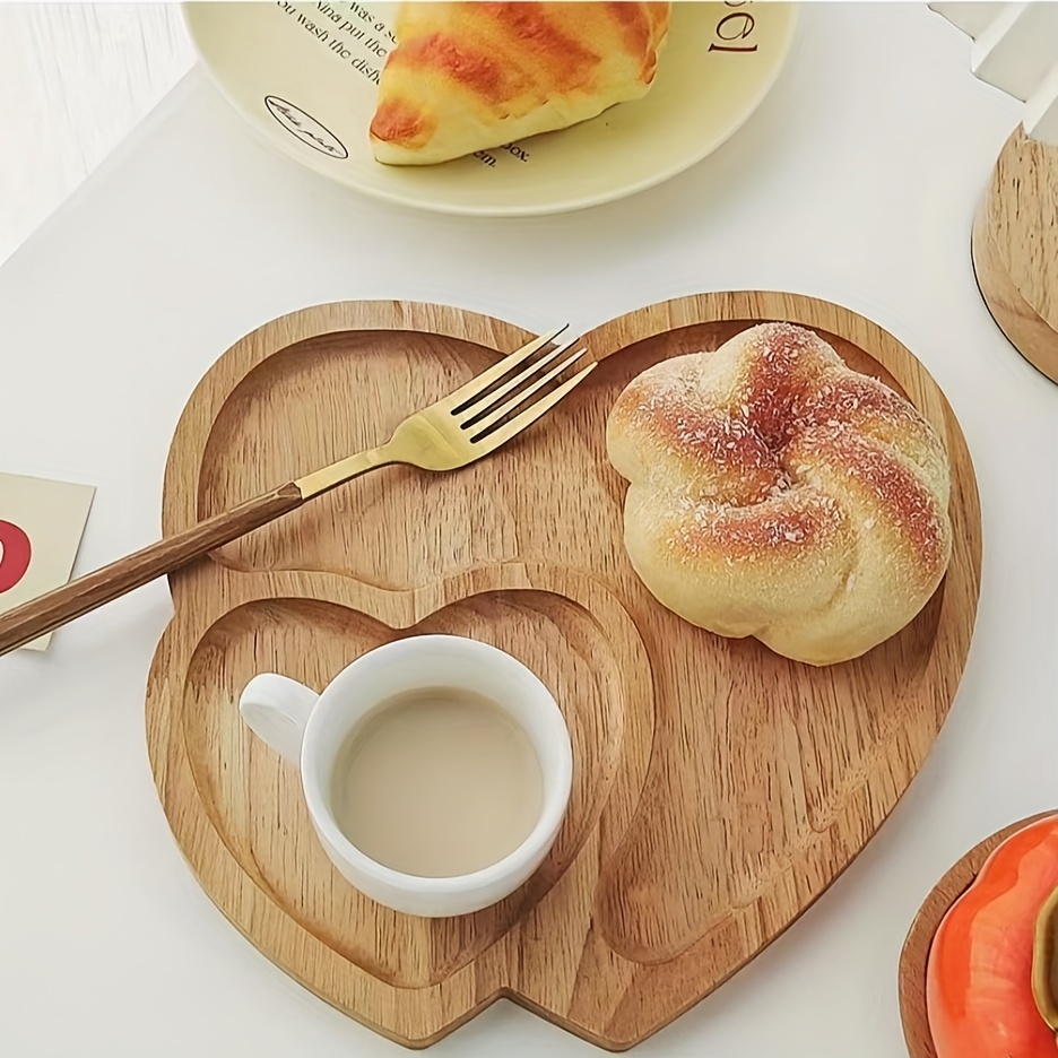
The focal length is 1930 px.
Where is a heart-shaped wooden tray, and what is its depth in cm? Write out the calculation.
Location: (560, 598)
Edges: (170, 474), (848, 858)
Apparent span = √((848 − 170)² + (858 − 474)²) = 779 px
Physical span ≈ 22.9 cm
Distance = focal length × physical span / apparent span = 1930 × 22.9 / 779 = 56.7 cm
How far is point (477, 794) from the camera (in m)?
0.527
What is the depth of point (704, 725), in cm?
56.6
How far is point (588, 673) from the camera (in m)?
0.572
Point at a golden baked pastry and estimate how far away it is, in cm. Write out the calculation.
Location: (782, 493)
Edges: (630, 384), (925, 601)
Apparent span = √((925 − 630)² + (601 − 384)²) = 366 px
Physical span ≈ 10.7 cm
Distance = focal length × physical span / apparent span = 1930 × 10.7 / 366 = 56.4 cm
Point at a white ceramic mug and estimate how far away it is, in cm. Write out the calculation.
Location: (356, 699)
Edges: (250, 681), (560, 825)
Apparent span = √((560 − 250)² + (825 − 681)²) = 342 px
Physical span ≈ 9.0 cm
Distance = focal length × physical span / apparent span = 1930 × 9.0 / 342 = 50.8 cm
